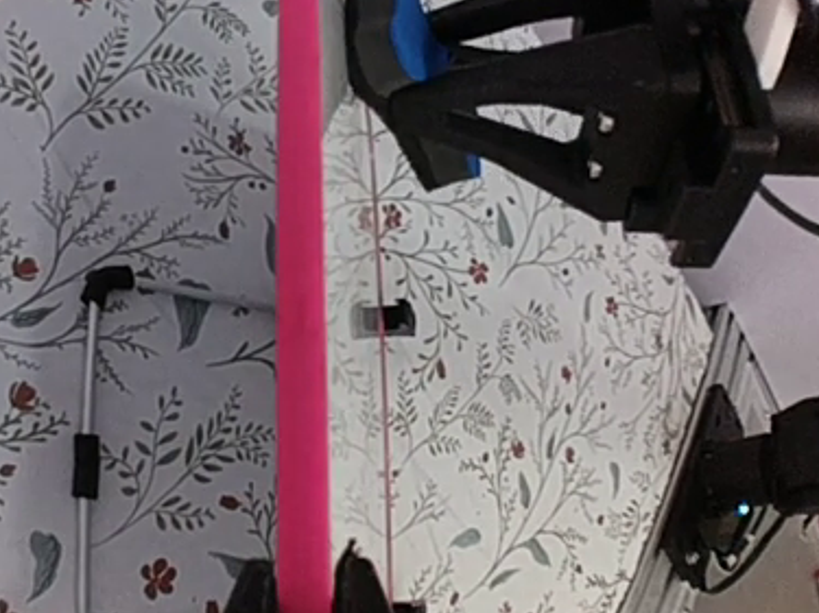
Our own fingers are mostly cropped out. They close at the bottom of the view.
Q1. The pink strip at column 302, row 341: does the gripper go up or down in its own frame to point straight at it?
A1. up

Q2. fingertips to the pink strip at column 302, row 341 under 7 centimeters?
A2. yep

